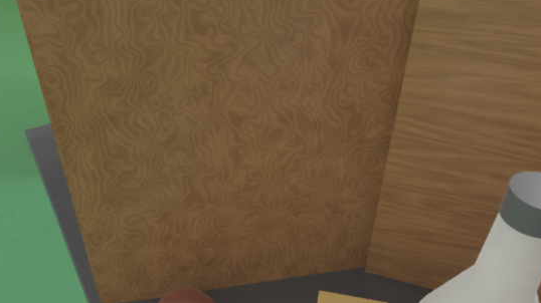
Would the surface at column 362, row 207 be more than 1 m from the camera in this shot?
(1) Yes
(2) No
2
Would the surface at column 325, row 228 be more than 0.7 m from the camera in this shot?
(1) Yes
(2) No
2
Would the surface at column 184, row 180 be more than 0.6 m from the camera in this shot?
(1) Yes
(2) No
2
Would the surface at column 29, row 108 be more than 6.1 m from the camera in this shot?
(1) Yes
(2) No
2
